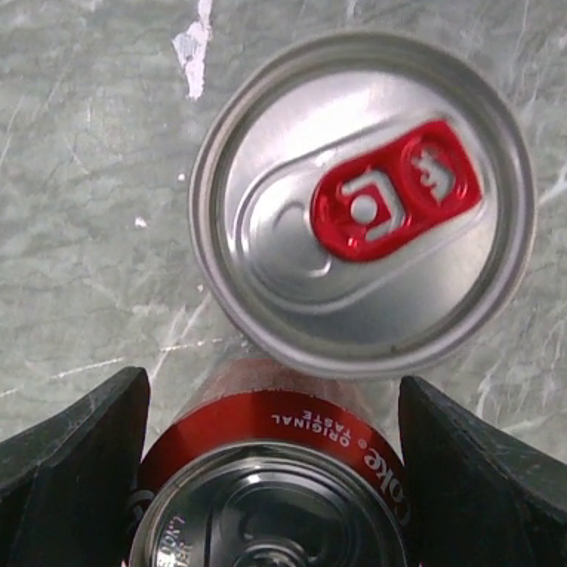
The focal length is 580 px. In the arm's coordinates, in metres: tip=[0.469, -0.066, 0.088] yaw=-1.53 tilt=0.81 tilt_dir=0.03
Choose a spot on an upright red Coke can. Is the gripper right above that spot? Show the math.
Upright red Coke can: at (270, 547)
Going straight down, the gripper lands at: (287, 387)
Error right in the image ≈ -0.004 m
Error up in the image ≈ -0.021 m
Image right, in the arm's axes = (cos(yaw), sin(yaw)) = (cos(-1.53), sin(-1.53)) = (0.041, -0.999)
Image up, in the arm's axes = (-sin(yaw), cos(yaw)) = (0.999, 0.041)
Move = error right × image right + error up × image up = -0.004 × (0.041, -0.999) + (-0.021) × (0.999, 0.041) = (-0.021, 0.003) m
Target = tip + move = (0.469, -0.066) + (-0.021, 0.003) = (0.448, -0.063) m
Length of the move = √((-0.021)² + 0.003²) = 0.021 m
Lined up (within 0.02 m)? 0.021 ≥ 0.02, so no
